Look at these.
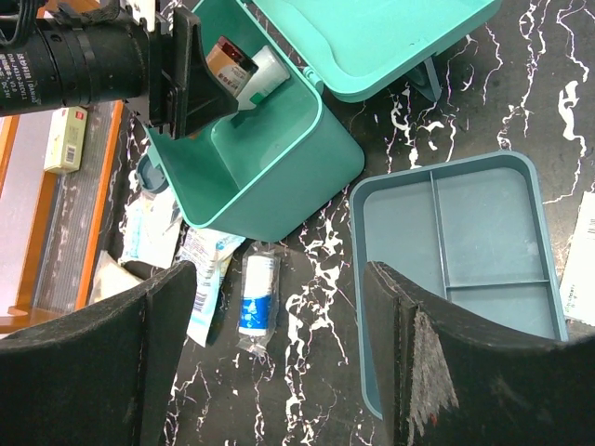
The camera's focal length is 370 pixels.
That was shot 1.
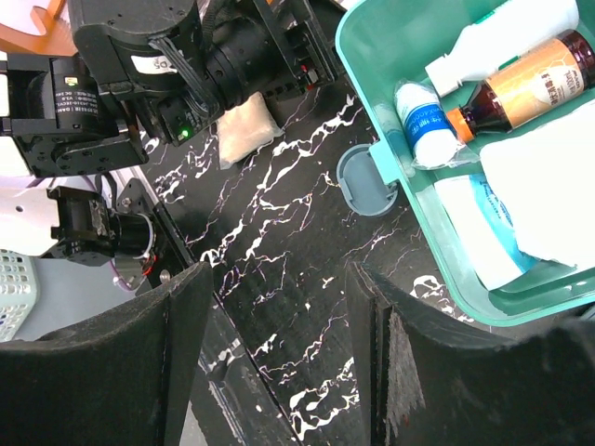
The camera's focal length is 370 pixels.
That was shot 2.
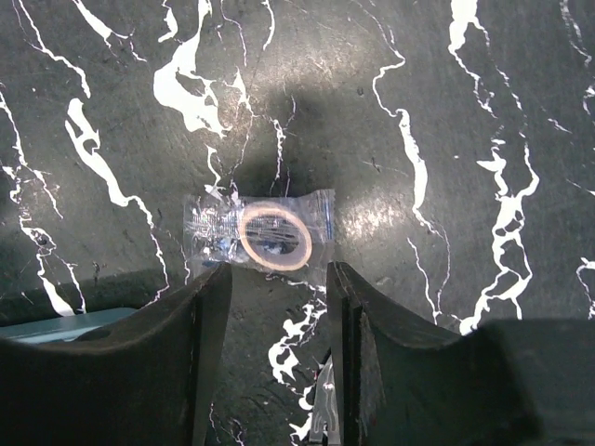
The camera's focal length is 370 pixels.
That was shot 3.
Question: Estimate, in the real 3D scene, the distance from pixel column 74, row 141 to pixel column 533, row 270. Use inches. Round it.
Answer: 9 in

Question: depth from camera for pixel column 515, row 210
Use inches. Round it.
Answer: 7 in

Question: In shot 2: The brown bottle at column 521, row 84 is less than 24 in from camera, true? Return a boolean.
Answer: true

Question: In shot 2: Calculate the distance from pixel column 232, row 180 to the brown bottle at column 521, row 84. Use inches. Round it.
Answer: 12 in

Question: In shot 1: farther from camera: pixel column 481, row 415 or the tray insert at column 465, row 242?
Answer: the tray insert at column 465, row 242

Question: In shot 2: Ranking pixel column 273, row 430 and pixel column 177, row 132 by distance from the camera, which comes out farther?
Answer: pixel column 273, row 430

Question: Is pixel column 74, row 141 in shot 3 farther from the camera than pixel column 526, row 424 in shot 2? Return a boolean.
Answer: true

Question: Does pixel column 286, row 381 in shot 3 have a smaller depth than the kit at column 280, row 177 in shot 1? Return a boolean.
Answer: true

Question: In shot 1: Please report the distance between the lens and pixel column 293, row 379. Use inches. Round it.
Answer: 15 in

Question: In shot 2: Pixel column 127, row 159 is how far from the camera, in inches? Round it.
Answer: 11 in

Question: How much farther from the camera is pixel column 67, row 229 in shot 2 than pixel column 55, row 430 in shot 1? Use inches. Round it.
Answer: 13 in

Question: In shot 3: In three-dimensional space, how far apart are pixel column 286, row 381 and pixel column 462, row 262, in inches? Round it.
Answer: 5 in

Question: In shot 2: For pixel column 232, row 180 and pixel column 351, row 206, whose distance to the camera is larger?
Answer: pixel column 232, row 180

